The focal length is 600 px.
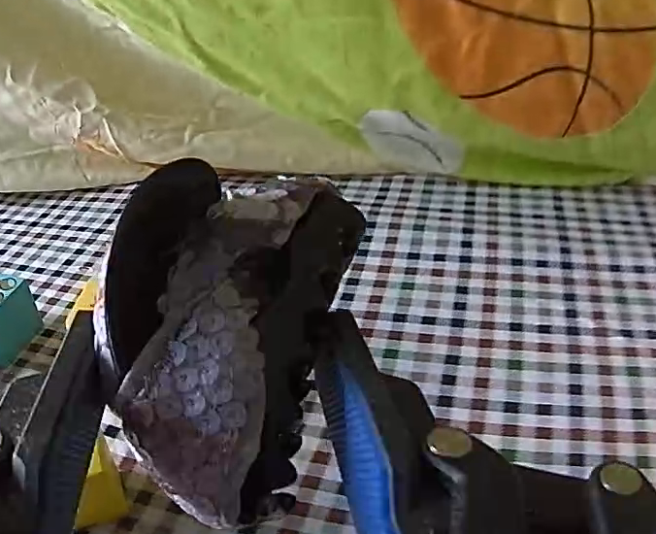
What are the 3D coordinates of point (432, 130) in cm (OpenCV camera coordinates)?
(6.1, -7.6, 33.3)

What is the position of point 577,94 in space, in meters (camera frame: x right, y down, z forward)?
(0.140, -0.087, 0.298)

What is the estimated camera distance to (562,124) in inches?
12.21

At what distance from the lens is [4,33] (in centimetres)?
33.5

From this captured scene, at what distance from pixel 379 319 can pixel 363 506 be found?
0.20 m

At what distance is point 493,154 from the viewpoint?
34.8 cm

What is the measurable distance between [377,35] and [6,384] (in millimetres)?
257

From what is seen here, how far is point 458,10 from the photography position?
281 mm

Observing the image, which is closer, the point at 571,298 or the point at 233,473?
the point at 233,473

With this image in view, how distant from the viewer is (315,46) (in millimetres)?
307

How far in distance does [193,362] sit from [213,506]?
2.6 cm

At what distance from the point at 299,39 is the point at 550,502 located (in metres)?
0.28

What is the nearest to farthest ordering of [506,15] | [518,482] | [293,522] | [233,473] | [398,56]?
1. [518,482]
2. [233,473]
3. [293,522]
4. [506,15]
5. [398,56]

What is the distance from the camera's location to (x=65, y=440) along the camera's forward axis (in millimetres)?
81

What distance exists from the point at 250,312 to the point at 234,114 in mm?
284

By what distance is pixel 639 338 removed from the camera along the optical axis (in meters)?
0.26

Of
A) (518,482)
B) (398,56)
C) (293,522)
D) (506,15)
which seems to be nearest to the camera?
(518,482)

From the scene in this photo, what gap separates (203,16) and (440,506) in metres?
0.30

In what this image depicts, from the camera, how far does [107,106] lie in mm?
363

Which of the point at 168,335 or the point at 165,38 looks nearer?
the point at 168,335

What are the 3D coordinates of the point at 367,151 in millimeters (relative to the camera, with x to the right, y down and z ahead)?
(25, -70, 367)

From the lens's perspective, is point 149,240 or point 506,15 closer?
point 149,240

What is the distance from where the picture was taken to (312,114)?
347 millimetres
